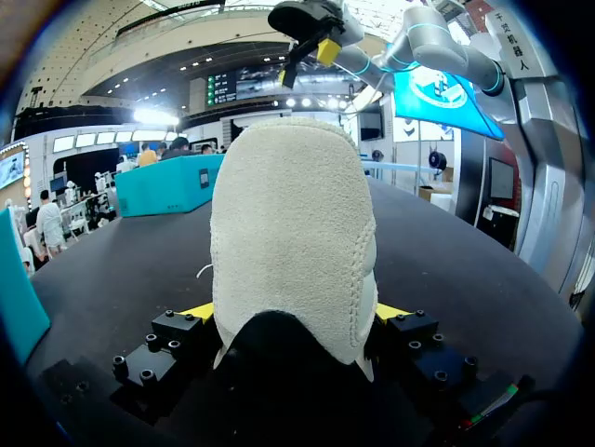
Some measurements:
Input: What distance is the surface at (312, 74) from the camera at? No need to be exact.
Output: 457 cm, roughly.
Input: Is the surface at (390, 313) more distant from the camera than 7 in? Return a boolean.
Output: False
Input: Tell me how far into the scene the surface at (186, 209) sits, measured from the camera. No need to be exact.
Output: I'd estimate 43 cm.
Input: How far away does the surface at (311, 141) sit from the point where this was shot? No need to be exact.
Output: I'd estimate 6 cm.
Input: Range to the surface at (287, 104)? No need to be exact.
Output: Around 529 cm.
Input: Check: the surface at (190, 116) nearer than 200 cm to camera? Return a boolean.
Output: False
